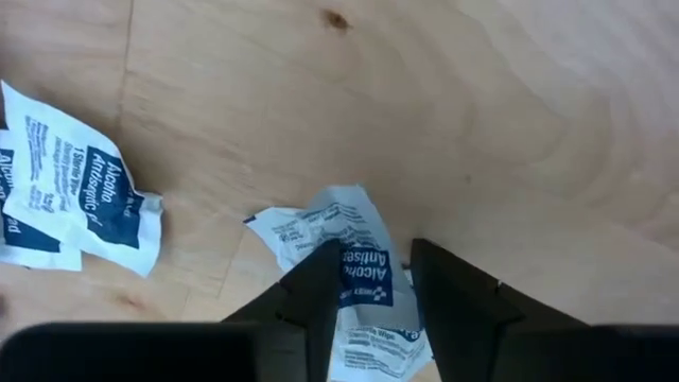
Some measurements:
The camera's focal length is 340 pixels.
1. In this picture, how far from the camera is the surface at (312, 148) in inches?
3.7 in
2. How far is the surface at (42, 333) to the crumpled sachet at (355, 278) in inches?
3.1 in
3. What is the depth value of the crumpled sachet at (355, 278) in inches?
4.1 in
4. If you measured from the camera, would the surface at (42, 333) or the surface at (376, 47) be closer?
The surface at (42, 333)
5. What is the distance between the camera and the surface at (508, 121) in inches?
3.3 in
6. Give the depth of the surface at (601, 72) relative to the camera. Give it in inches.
3.0 in
